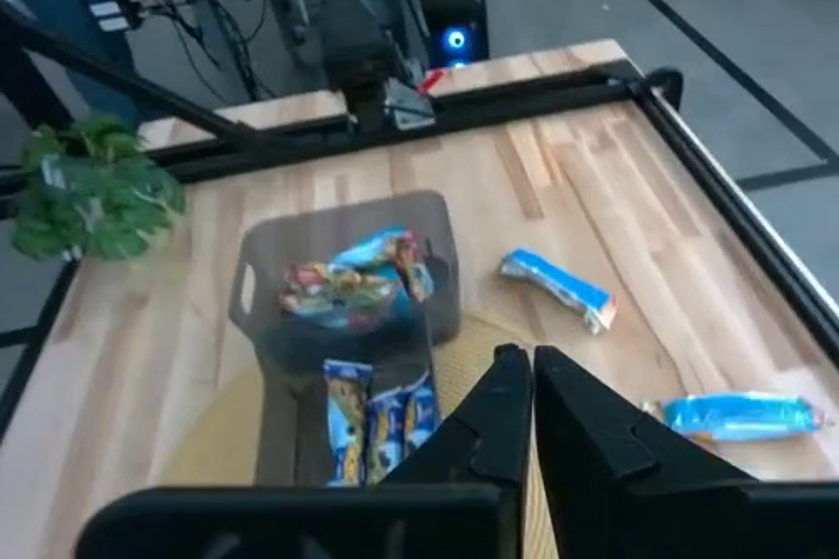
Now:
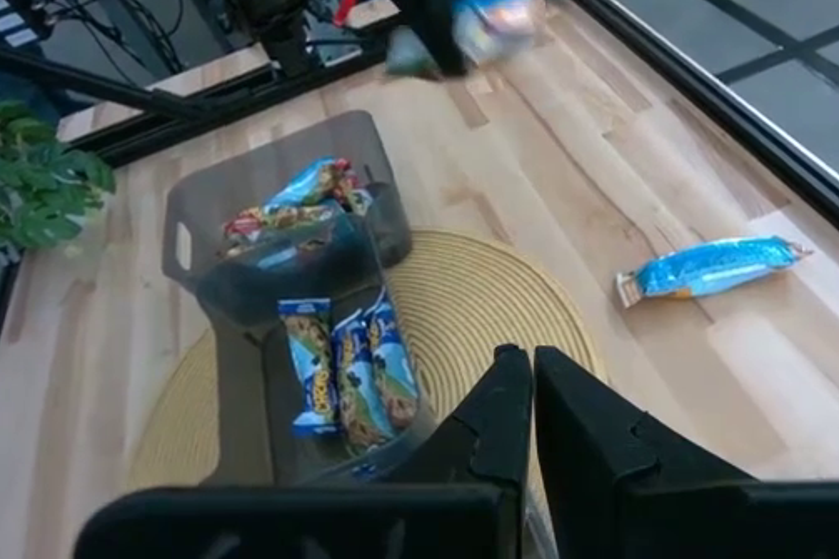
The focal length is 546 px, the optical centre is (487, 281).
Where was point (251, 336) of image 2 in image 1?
[292, 388]
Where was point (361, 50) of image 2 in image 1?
[434, 120]
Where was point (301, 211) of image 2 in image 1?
[363, 278]
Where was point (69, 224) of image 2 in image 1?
[138, 240]
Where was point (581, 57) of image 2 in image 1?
[640, 170]
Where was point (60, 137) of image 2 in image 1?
[140, 147]
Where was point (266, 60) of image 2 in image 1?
[343, 110]
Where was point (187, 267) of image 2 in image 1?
[248, 311]
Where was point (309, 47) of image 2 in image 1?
[387, 109]
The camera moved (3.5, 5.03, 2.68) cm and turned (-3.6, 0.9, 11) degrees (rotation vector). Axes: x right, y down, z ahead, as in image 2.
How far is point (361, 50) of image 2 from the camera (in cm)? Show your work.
Same point in image 1: (434, 120)
Lens distortion: small
With the camera's turn undone = (434, 120) rotated by (3.6, -0.9, -11) degrees = (390, 96)
Disparity in y = 96 - 50 = 46 px
Pixels from centre = 96 - 281 = -185 px
Depth = (focal length · move down - pixels from centre · move ahead) / disparity = (546 · 5.03 - (-185) · 2.68) / 46 = (2746.38 - (-495.8)) / 46 = 3242.18 / 46 = 70.5 cm
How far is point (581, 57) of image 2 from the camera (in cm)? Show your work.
Same point in image 1: (640, 170)
Lens distortion: small
With the camera's turn undone = (640, 170) rotated by (3.6, -0.9, -11) degrees = (606, 108)
Disparity in y = 108 - 57 = 51 px
Pixels from centre = 108 - 281 = -173 px
Depth = (focal length · move down - pixels from centre · move ahead) / disparity = (546 · 5.03 - (-173) · 2.68) / 51 = (2746.38 - (-463.64)) / 51 = 3210.02 / 51 = 62.9 cm
